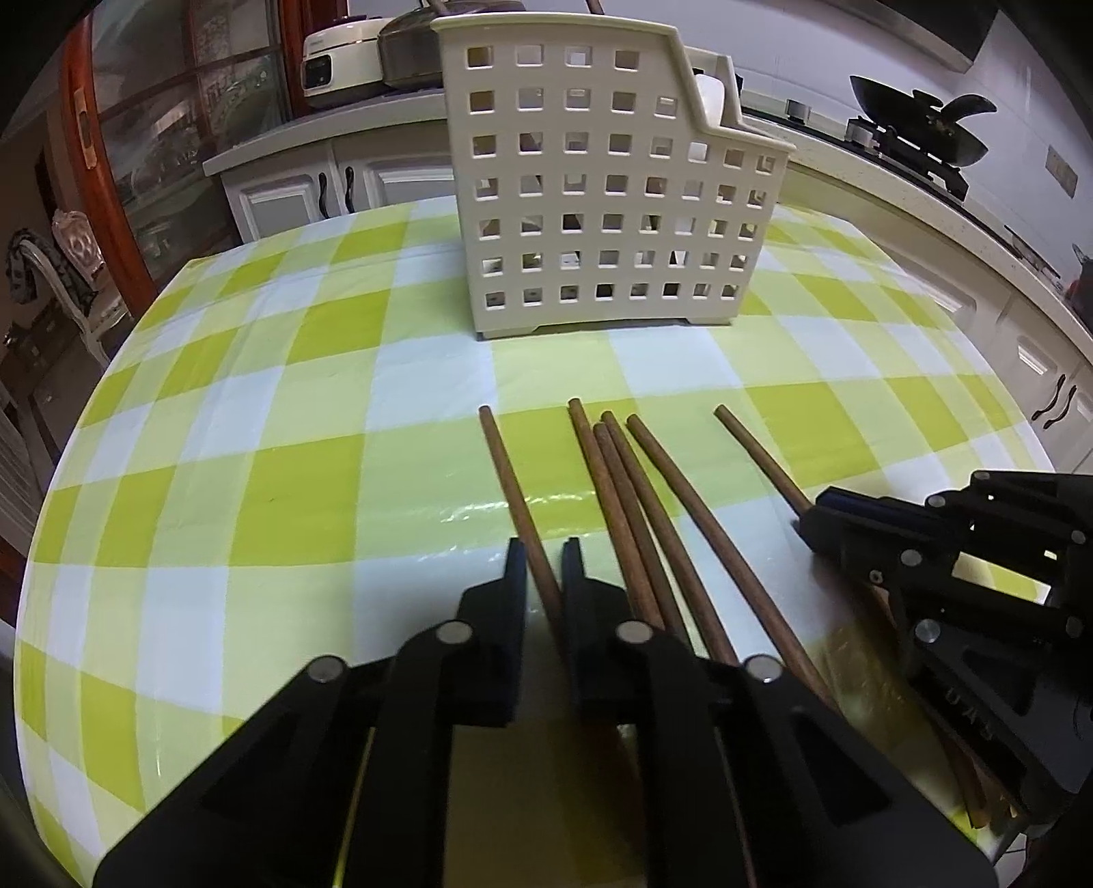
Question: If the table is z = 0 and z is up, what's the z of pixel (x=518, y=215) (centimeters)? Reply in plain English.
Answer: Relative to the table, the height of pixel (x=518, y=215) is 6.4 centimeters.

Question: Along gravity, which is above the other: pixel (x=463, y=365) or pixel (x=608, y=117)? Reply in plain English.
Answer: The one that's higher is pixel (x=608, y=117).

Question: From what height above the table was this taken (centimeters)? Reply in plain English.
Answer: The lens's height over the table is 12.8 centimeters.

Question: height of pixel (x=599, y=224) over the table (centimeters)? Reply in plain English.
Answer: Pixel (x=599, y=224) is 5.9 centimeters above the table.

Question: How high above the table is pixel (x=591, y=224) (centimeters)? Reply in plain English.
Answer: Pixel (x=591, y=224) is 5.9 centimeters above the table.

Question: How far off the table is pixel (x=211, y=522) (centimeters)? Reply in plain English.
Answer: Measured up from the table, pixel (x=211, y=522) is at 0.0 centimeters.

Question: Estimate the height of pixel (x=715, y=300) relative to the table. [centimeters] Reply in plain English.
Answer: Measured up from the table, pixel (x=715, y=300) is at 1.8 centimeters.

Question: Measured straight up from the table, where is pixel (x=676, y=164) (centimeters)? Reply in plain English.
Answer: Pixel (x=676, y=164) is 8.9 centimeters above the table.

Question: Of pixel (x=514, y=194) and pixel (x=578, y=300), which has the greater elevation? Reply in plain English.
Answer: Of pixel (x=514, y=194) and pixel (x=578, y=300), pixel (x=514, y=194) is higher.

